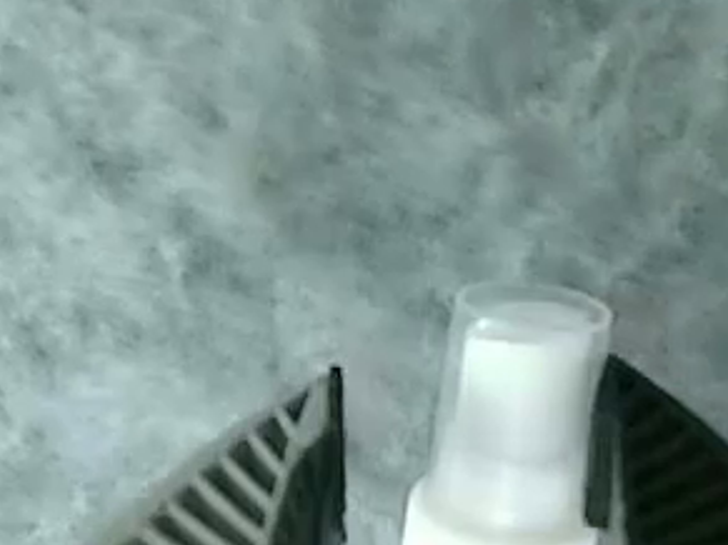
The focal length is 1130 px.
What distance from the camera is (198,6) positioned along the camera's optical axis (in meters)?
0.130

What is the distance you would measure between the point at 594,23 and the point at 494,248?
2.9cm

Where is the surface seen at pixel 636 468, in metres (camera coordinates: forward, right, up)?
(0.111, 0.027, -0.019)

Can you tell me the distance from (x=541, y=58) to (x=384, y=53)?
1.8 cm

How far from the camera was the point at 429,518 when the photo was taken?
12.5 cm

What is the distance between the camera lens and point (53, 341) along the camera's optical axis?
14.7 centimetres

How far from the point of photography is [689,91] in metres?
0.124

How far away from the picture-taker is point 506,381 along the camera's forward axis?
0.121 meters

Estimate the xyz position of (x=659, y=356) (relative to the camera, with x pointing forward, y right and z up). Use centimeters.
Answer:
(13.6, 3.6, -1.0)

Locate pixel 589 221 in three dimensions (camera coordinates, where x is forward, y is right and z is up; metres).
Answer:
(0.131, 0.026, 0.006)

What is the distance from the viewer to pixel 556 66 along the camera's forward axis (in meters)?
0.125

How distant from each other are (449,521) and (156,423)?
0.149ft

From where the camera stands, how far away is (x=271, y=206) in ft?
0.450

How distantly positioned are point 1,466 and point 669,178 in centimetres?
9.4

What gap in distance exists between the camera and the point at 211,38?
13.1 cm

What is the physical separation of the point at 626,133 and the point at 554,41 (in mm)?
13

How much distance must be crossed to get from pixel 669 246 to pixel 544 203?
0.051ft

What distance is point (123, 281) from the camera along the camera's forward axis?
14.3 cm
